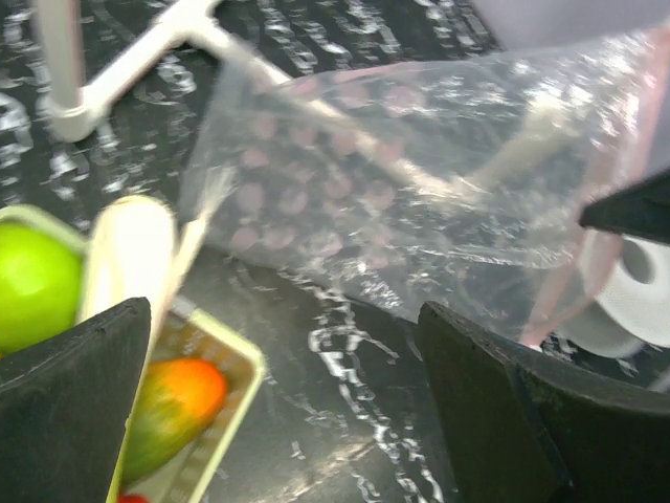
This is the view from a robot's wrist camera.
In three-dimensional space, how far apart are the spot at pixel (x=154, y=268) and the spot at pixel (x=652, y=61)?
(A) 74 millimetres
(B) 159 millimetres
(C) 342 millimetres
C
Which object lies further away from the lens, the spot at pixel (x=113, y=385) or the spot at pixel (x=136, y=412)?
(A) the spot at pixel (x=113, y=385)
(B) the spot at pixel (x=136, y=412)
B
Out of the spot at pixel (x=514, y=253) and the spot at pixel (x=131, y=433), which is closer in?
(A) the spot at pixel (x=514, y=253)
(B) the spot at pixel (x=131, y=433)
B
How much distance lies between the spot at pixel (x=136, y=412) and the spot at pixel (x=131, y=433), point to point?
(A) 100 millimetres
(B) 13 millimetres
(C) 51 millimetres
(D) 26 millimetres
B
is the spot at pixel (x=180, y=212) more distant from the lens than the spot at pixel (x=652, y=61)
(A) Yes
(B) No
A
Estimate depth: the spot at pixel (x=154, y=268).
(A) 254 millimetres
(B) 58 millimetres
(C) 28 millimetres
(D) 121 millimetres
A
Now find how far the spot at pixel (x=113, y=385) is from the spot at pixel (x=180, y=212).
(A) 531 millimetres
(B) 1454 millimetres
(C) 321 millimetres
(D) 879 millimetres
C
